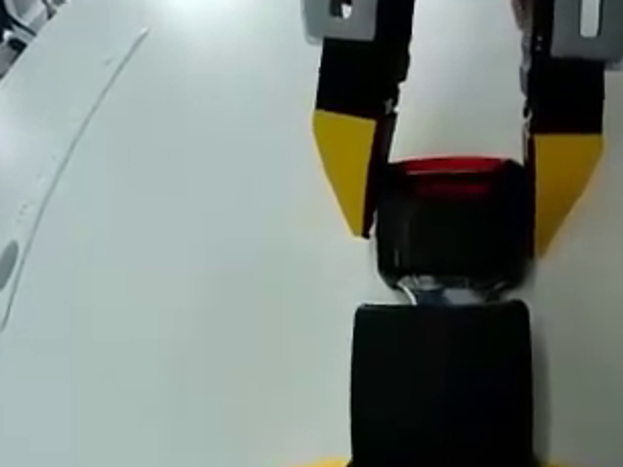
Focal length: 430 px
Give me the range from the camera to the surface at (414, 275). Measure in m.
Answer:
0.132 meters
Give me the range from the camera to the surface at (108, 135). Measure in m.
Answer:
0.279 meters
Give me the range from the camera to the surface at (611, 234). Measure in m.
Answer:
0.126 meters
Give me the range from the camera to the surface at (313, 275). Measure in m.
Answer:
0.163 meters
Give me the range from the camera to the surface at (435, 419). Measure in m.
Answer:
0.093 meters
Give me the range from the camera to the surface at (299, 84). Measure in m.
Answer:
0.224 meters
